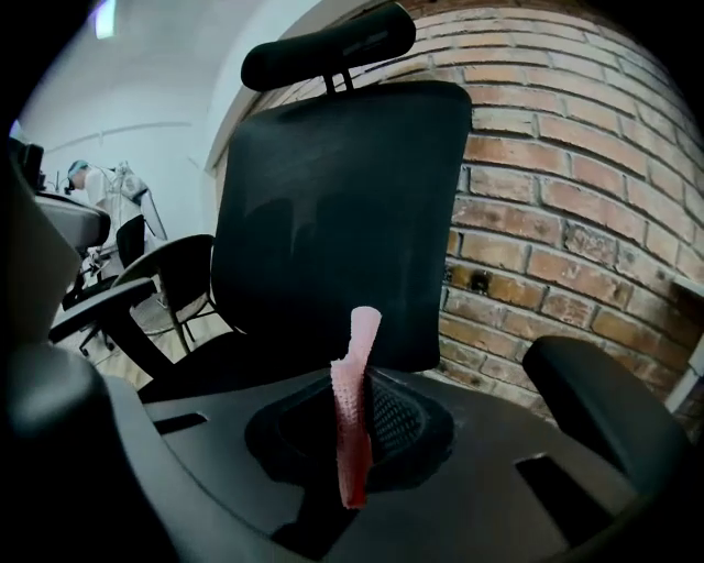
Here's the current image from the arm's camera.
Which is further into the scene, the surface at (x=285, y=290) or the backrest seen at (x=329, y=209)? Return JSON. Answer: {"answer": "surface at (x=285, y=290)"}
